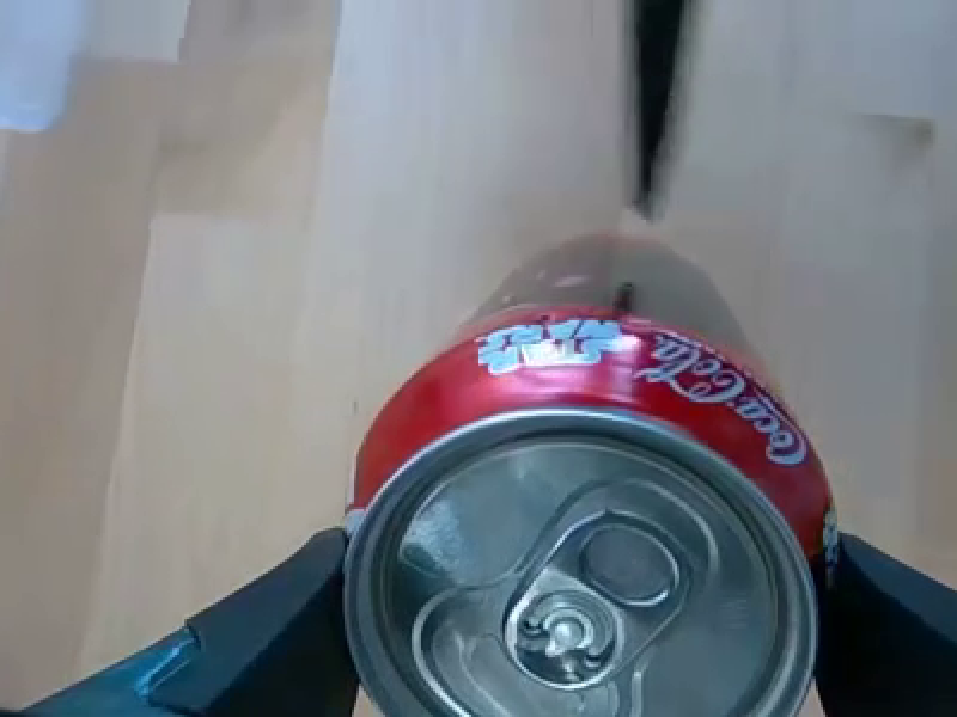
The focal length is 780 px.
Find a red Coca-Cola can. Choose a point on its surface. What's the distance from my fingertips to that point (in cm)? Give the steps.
Where the fingertips would meet: pixel (556, 573), depth ≈ 11.0 cm
Red Coca-Cola can: pixel (592, 515), depth ≈ 9.1 cm
Forward = object depth − fingertip depth = 9.1 − 11.0 = -1.9 cm
Right of the fingertips ≈ 0.2 cm
Down from the fingertips ≈ -1.0 cm
Straight-line distance = √(forward² + right² + down²) = √((-1.9)² + 0.2² + (-1.0)²) = 2.2 cm
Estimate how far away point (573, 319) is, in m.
0.097
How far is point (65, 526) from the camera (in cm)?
22.2
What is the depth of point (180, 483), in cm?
22.4
